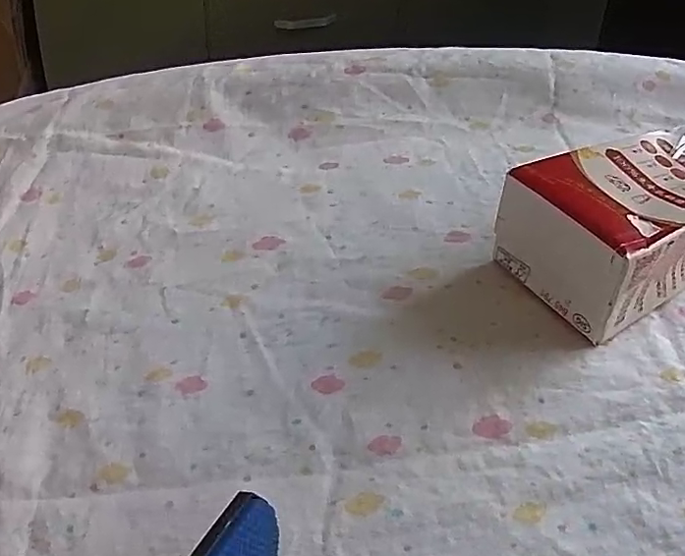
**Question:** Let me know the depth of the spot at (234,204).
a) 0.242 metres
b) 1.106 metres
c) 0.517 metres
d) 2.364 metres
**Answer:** a

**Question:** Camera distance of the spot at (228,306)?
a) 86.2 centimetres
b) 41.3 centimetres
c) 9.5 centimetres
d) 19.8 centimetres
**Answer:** d

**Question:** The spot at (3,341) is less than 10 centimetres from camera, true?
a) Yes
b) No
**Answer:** b

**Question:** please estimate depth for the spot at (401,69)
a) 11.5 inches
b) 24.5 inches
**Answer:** a

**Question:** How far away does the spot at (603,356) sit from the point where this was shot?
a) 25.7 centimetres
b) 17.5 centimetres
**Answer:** b

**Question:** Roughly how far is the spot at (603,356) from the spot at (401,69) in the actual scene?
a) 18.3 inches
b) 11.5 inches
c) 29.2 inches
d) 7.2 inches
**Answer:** d

